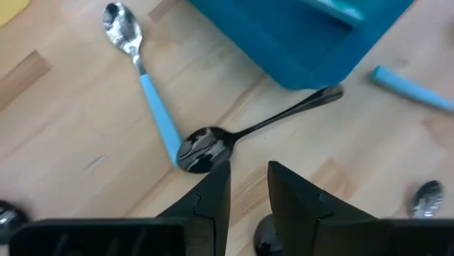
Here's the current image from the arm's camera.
- Is the black spoon at column 206, row 150 less than 20 centimeters from the gripper's fingertips?
A) Yes B) No
- A
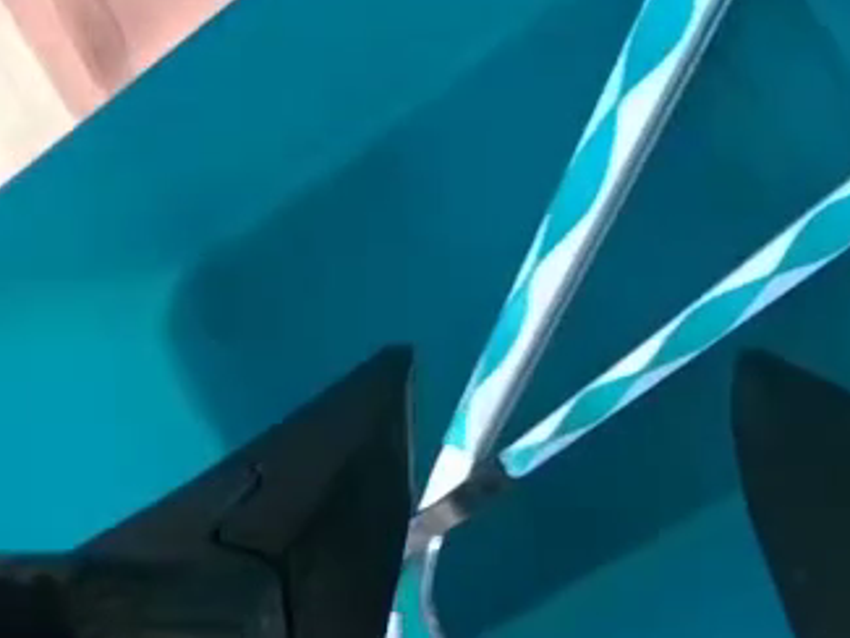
- Is the teal tray at column 273, row 220 less than 5.9 centimeters from the gripper's fingertips?
A) Yes B) No
- B
